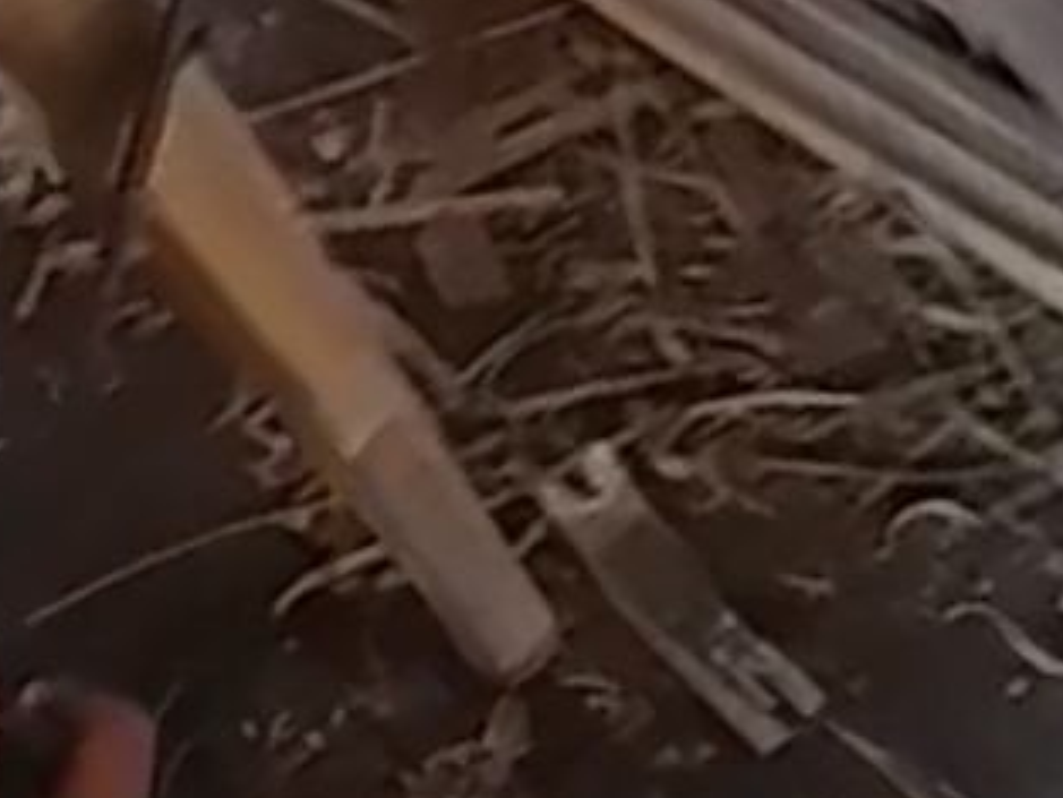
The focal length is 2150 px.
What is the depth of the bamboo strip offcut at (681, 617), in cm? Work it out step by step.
Edge pixels: (565, 467), (795, 735)
Actual span ≈ 13.9 cm
Span in pixels = sqrt((795 - 565)^2 + (735 - 467)^2) = 353 px
Depth = focal length * actual span / span in pixels = 2150 * 13.9 / 353 = 84.7 cm
